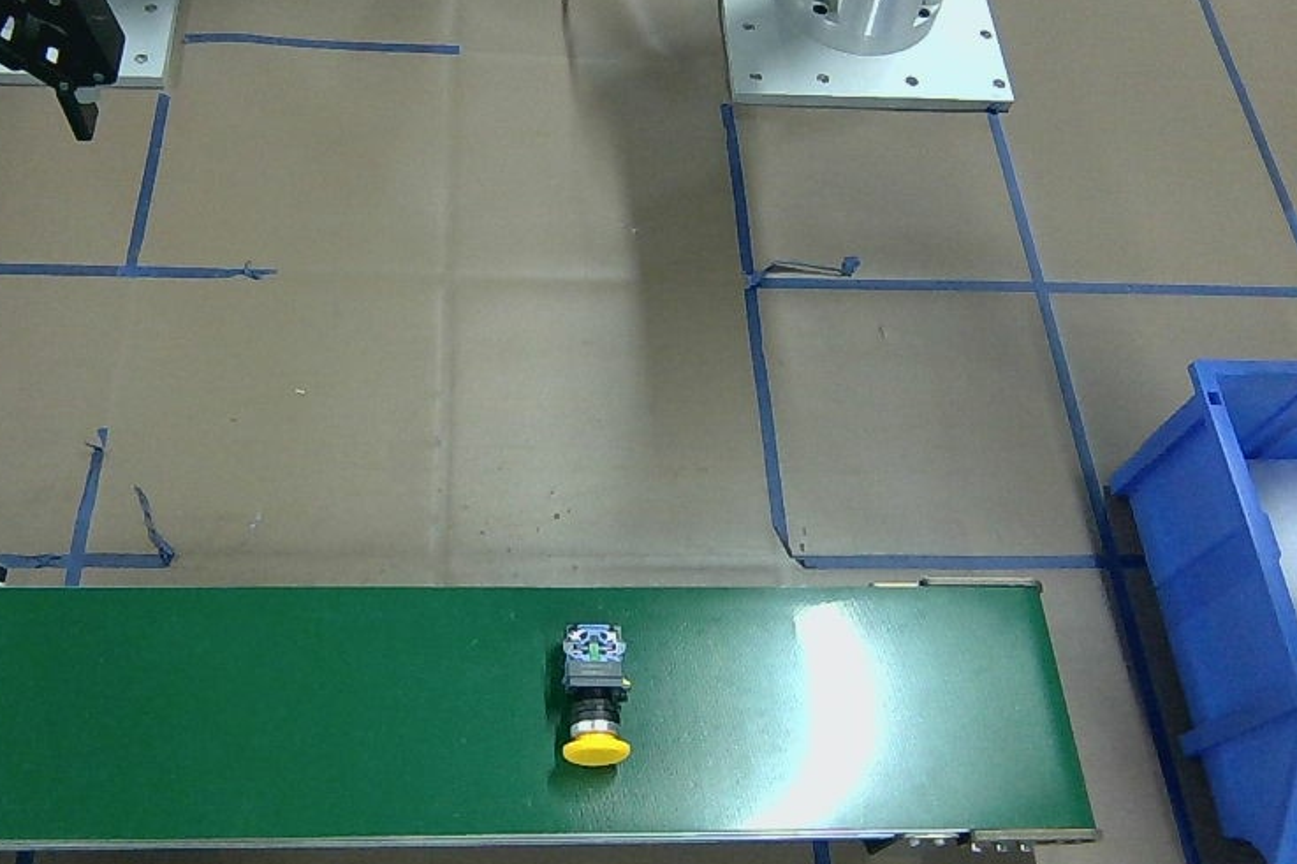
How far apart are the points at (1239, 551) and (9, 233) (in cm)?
91.3
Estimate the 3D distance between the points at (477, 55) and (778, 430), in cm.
43.9
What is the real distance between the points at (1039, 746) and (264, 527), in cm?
52.3
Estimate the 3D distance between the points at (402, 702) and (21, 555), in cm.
30.2
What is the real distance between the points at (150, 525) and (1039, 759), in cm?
60.0
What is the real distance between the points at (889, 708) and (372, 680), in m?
0.316
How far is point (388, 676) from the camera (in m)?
0.745
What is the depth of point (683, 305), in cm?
97.1
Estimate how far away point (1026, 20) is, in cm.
114.9
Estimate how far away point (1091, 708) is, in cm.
82.4
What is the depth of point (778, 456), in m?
0.908
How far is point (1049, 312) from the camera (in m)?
0.985
